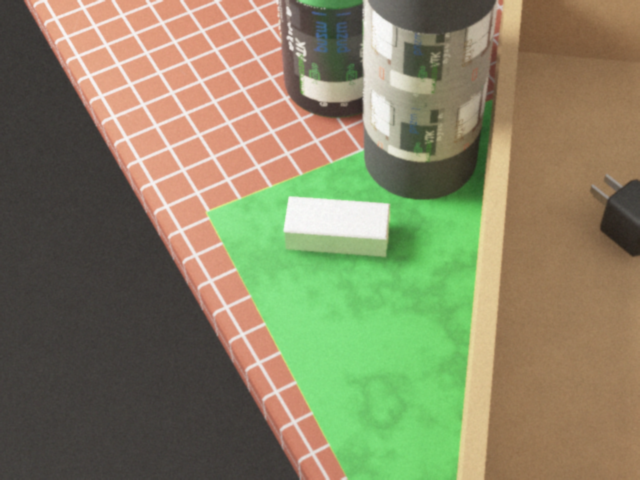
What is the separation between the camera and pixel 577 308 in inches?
27.77

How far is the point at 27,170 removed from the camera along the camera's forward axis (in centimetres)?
170.0

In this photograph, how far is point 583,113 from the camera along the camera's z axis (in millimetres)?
794

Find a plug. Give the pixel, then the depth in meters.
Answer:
[621, 214], 0.706 meters

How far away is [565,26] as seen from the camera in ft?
2.63

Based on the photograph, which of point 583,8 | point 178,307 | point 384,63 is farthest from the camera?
point 178,307

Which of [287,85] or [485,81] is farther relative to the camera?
[287,85]

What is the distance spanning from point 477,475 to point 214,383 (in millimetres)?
948

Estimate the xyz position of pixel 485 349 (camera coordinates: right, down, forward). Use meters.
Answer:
(0.086, 0.057, 0.609)

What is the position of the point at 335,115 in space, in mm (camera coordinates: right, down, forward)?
(11, -85, 796)

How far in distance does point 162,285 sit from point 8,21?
0.58 m

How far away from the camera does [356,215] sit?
0.73 metres

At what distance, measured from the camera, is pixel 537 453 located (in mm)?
652

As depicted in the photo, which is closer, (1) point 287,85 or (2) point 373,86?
(2) point 373,86

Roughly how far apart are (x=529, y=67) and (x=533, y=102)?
0.03 meters

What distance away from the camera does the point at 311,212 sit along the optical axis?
0.73 metres

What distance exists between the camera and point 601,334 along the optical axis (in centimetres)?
69.5
